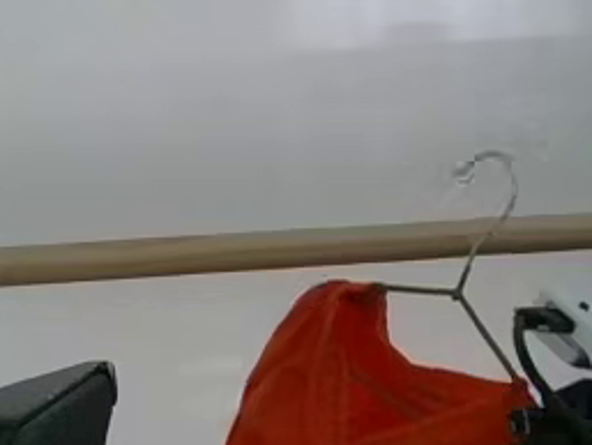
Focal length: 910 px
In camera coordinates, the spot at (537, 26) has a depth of 38.3 inches.
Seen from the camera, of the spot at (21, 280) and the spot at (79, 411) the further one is the spot at (21, 280).
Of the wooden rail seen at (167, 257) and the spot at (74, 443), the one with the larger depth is the wooden rail seen at (167, 257).
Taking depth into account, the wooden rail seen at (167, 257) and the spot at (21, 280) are 4.4 inches apart.
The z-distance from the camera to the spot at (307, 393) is 25.5 inches.
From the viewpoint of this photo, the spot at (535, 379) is 19.5 inches away.
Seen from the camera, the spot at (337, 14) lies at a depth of 39.3 inches.
